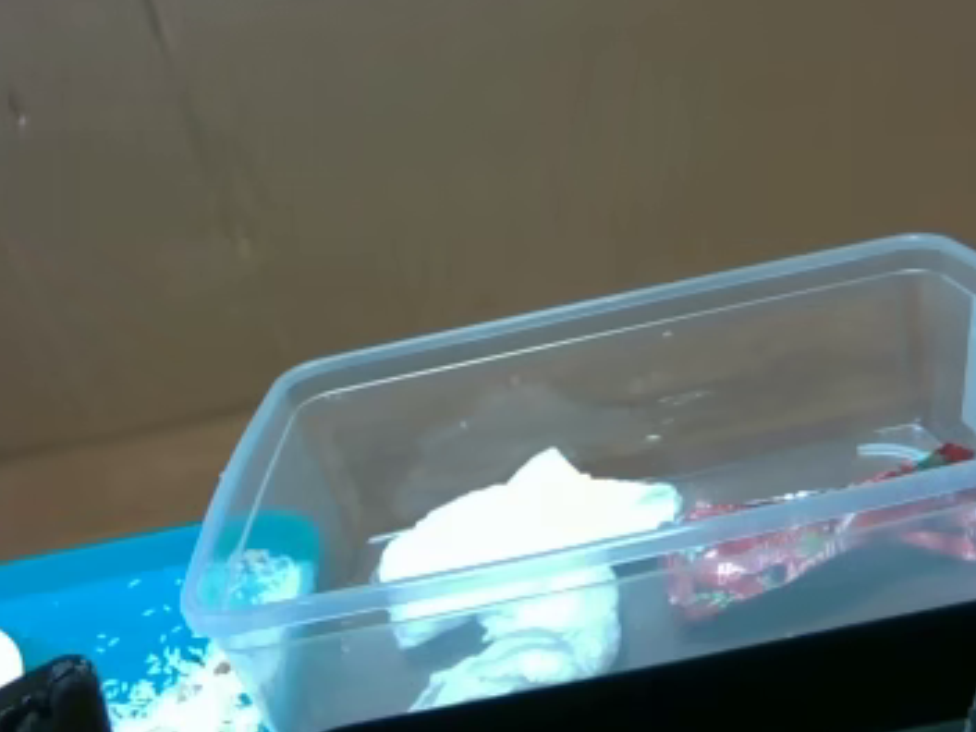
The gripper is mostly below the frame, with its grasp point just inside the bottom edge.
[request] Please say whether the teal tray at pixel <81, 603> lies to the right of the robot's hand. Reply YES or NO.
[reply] NO
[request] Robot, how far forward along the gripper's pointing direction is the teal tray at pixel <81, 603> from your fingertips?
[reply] Roughly 293 millimetres.
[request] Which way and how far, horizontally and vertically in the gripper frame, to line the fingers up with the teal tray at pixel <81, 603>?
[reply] 231 millimetres to the left; 222 millimetres down.
